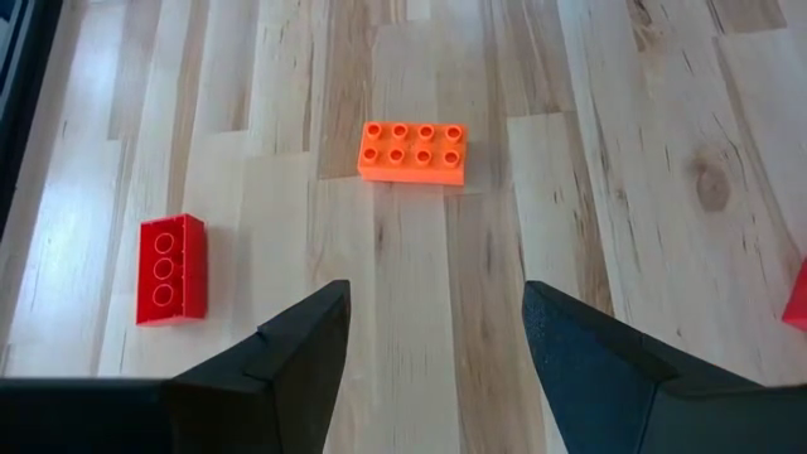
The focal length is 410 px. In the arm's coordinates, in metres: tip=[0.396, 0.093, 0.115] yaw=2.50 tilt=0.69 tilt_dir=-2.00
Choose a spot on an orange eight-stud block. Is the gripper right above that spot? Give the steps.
Orange eight-stud block: at (412, 153)
Spot straight below the gripper: (464, 336)
Gap right in the image ≈ -0.025 m
Gap up in the image ≈ 0.105 m
Image right, in the arm's axes = (cos(yaw), sin(yaw)) = (cos(2.50), sin(2.50)) = (-0.801, 0.598)
Image up, in the arm's axes = (-sin(yaw), cos(yaw)) = (-0.598, -0.801)
Move = gap right * image right + gap up * image up = -0.025 * (-0.801, 0.598) + 0.105 * (-0.598, -0.801) = (-0.043, -0.099) m
New position = tip + move = (0.396, 0.093) + (-0.043, -0.099) = (0.353, -0.006) m
Length of the move = sqrt((-0.043)^2 + (-0.099)^2) = 0.108 m
Lined up (within 0.02 m)? 0.108 >= 0.02, so no
